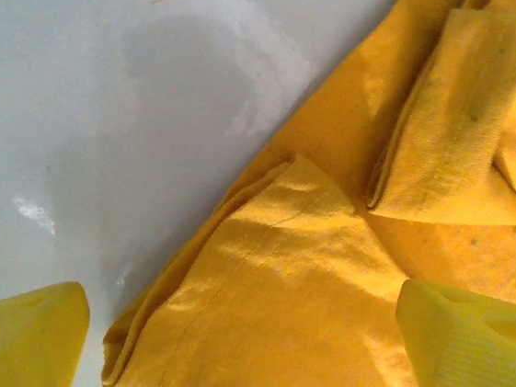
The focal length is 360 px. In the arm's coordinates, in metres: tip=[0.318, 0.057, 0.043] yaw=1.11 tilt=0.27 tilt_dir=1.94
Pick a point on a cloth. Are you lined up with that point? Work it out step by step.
Cloth: at (279, 295)
Where the gripper would land: (230, 263)
Gap right in the picture ≈ 0.017 m
Gap up in the picture ≈ -0.015 m
Picture right, in the arm's axes = (cos(yaw), sin(yaw)) = (cos(1.11), sin(1.11)) = (0.445, 0.896)
Picture up, in the arm's axes = (-sin(yaw), cos(yaw)) = (-0.896, 0.445)
Move = gap right × picture right + gap up × picture up = 0.017 × (0.445, 0.896) + (-0.015) × (-0.896, 0.445) = (0.021, 0.009) m
Target = tip + move = (0.318, 0.057) + (0.021, 0.009) = (0.339, 0.066) m
Length of the move = √(0.021² + 0.009²) = 0.023 m
Lined up (within 0.02 m)? 0.023 ≥ 0.02, so no
